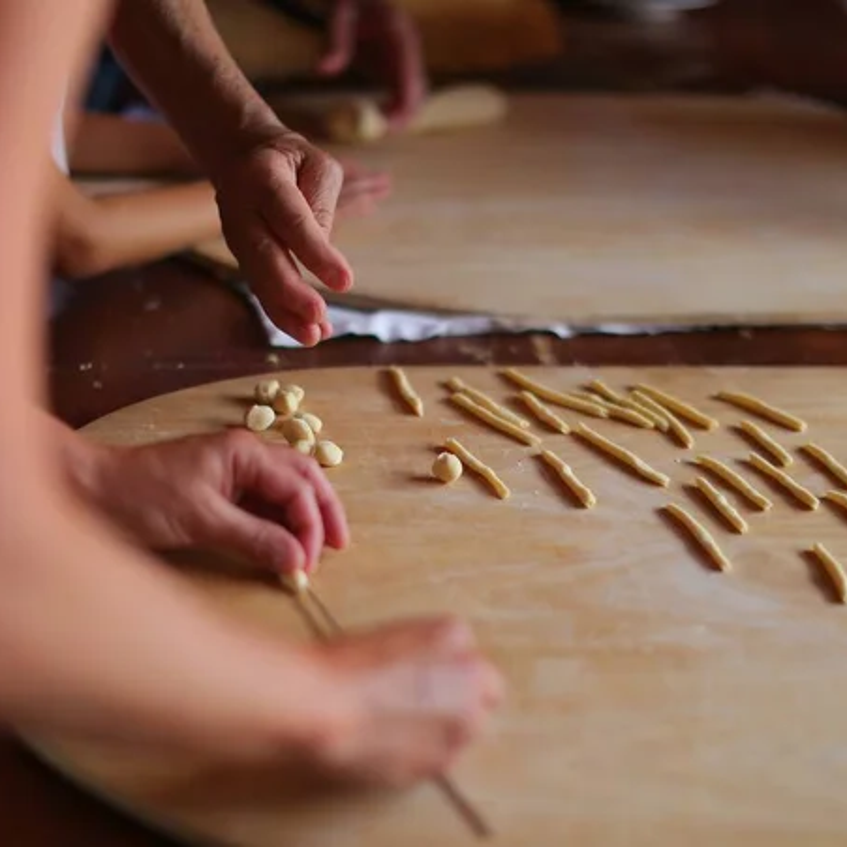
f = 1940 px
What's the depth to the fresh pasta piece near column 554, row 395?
Roughly 39.8 in
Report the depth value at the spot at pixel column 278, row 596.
Roughly 33.3 in
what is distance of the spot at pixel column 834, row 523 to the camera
Roughly 36.0 in
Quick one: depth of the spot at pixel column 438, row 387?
Roughly 40.0 in
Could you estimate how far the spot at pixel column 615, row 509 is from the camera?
Roughly 35.9 in
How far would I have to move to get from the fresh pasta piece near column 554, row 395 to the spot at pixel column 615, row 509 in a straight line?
Roughly 4.5 in
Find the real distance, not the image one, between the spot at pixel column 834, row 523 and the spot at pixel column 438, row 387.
Roughly 8.7 in
